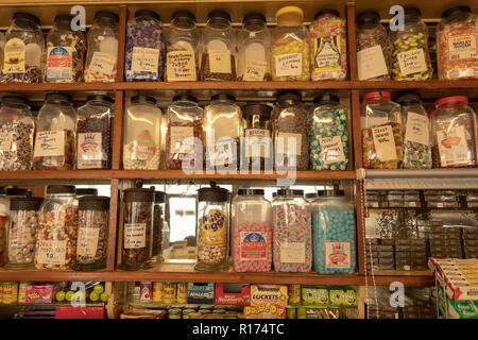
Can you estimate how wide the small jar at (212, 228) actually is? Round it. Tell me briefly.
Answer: Around 4 in across.
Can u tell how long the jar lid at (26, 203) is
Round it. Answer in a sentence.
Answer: It comes to about 4 in.
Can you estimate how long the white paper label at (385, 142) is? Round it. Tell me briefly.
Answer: Around 4 in long.
